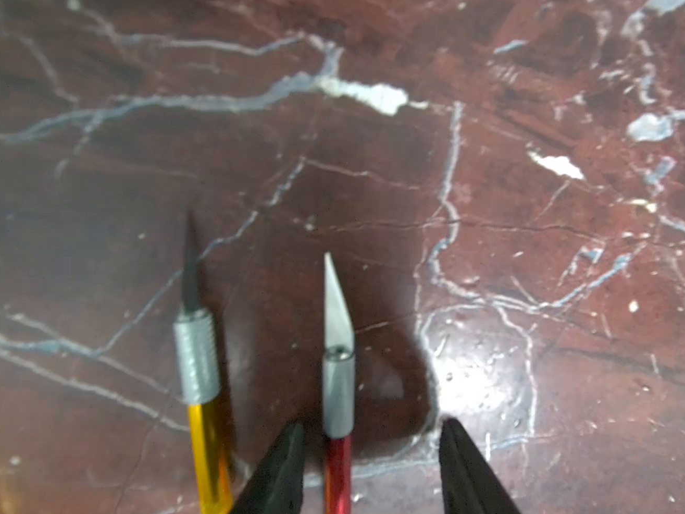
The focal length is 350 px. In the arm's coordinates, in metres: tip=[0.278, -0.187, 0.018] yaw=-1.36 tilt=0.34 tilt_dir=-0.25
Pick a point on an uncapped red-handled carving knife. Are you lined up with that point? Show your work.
Uncapped red-handled carving knife: pixel (336, 394)
Where the gripper would land: (367, 424)
Offset right in the picture ~ -0.009 m
Offset up in the picture ~ 0.013 m
Picture right, in the arm's axes = (cos(yaw), sin(yaw)) = (cos(-1.36), sin(-1.36)) = (0.209, -0.978)
Picture up, in the arm's axes = (-sin(yaw), cos(yaw)) = (0.978, 0.209)
Move = offset right * picture right + offset up * picture up = -0.009 * (0.209, -0.978) + 0.013 * (0.978, 0.209) = (0.011, 0.012) m
Target = tip + move = (0.278, -0.187) + (0.011, 0.012) = (0.289, -0.175) m
Distance to move = sqrt(0.011**2 + 0.012**2) = 0.016 m
Lined up (within 0.02 m)? 0.016 < 0.02, so yes
